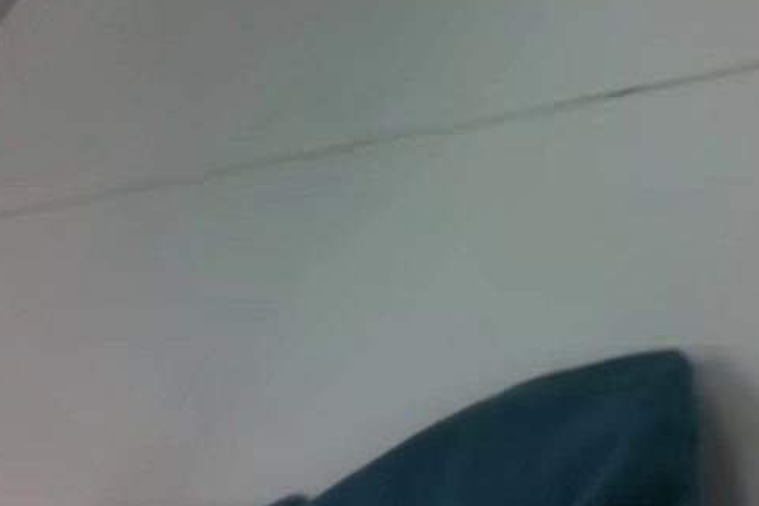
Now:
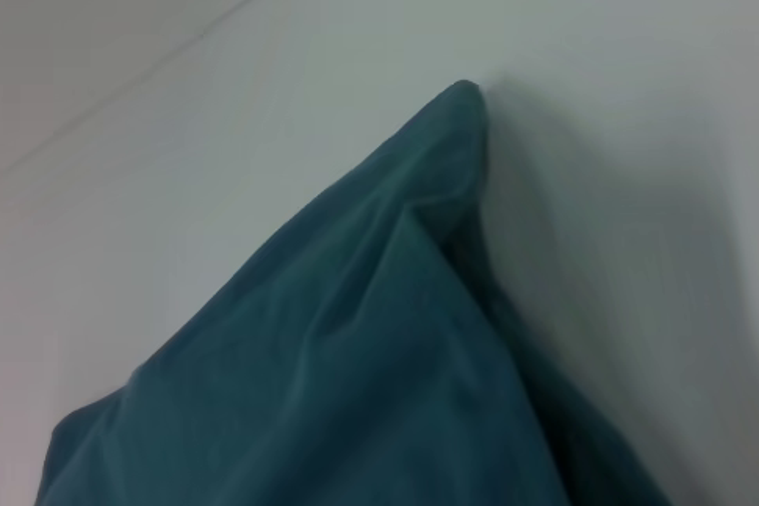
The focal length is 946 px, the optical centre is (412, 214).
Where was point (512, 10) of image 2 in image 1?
[744, 278]
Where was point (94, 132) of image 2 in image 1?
[192, 202]
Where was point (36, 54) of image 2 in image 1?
[147, 93]
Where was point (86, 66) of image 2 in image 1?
[202, 129]
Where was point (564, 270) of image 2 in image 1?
out of view
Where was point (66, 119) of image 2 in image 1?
[163, 176]
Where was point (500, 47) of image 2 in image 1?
[720, 314]
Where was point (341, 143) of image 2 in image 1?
[492, 339]
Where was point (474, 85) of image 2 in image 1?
[685, 348]
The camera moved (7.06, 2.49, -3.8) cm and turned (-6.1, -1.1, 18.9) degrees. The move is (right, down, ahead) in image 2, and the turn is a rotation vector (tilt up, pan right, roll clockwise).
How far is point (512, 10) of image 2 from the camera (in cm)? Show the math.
Same point in image 1: (744, 278)
Lens distortion: small
Without the rotation = (744, 278) rotated by (6.1, 1.1, -18.9) degrees = (752, 64)
Disparity in x = 752 - 512 = 240 px
Pixels from centre = 752 - 412 = 340 px
Depth = (focal length · move right - pixels from centre · move ahead) / disparity = (946 · 7.06 - 340 · (-3.8)) / 240 = (6678.76 - (-1292)) / 240 = 7970.76 / 240 = 33.2 cm
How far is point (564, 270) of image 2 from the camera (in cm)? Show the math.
Same point in image 1: out of view, so can't triangulate
Depth ≈ 28.1 cm
